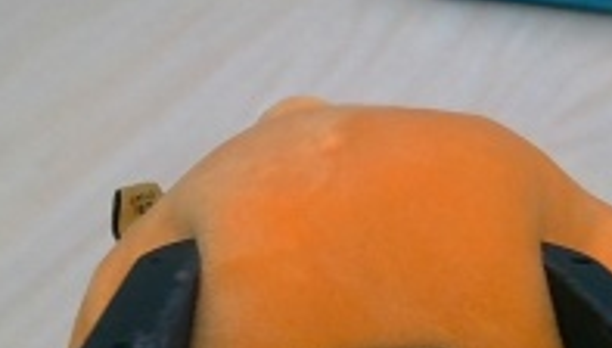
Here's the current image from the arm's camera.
Along the camera's viewing axis, the toy at <374, 278> is 8.5 cm out.
The z-distance from the camera to the surface at <141, 100> is 30.4 cm.
The surface at <222, 20> is farther from the camera than the surface at <219, 243> by 25.2 cm.
The estimated depth of the surface at <368, 191> from the camera is 9.1 cm.
In terms of distance to the camera, between the surface at <23, 321> and the surface at <324, 225> the larger belongs to the surface at <23, 321>.
Measured from the camera, the surface at <411, 299> is 8.4 cm away.
